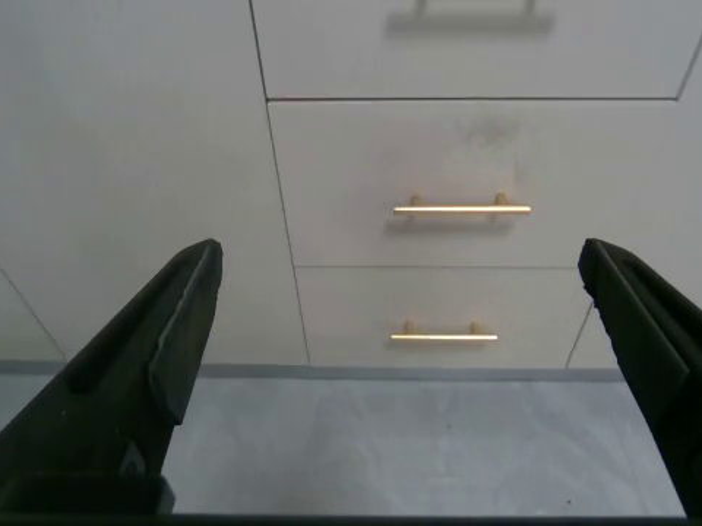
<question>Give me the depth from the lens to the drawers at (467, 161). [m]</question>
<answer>0.488 m.</answer>
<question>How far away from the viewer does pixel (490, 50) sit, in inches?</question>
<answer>16.4 in.</answer>
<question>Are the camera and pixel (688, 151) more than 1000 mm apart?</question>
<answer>Nope.</answer>
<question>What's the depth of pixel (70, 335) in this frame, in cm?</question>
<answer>73.5 cm.</answer>
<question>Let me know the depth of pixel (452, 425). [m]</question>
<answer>0.752 m.</answer>
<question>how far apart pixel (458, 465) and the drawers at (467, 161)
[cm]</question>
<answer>46.9 cm.</answer>
